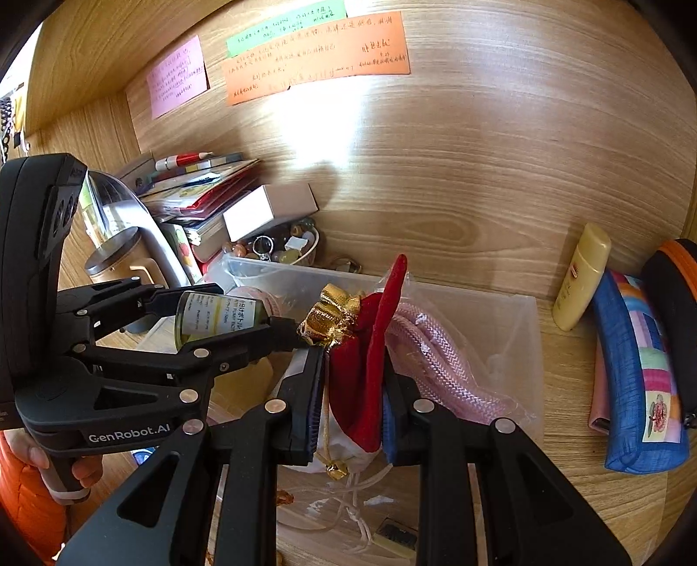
**Question:** What's the depth to the spot at pixel column 216, row 154?
**Answer:** Maybe 29.6 cm.

**Question:** How far away from the viewer does the spot at pixel column 345, row 415 sit?
**Answer:** The spot at pixel column 345, row 415 sits about 10.4 cm away.

**Question:** Depth estimate for the spot at pixel column 559, row 386, please.
**Answer:** 16.0 cm from the camera.

**Question:** As seen in the photo, which lies farther from the camera: the spot at pixel column 339, row 390 or the spot at pixel column 187, row 417?
**Answer:** The spot at pixel column 339, row 390, by depth.

**Question:** Estimate, in the real 3D scene, the distance from the spot at pixel column 553, row 308 to the spot at pixel column 216, row 154.
**Answer:** Somewhere around 44.0 cm.

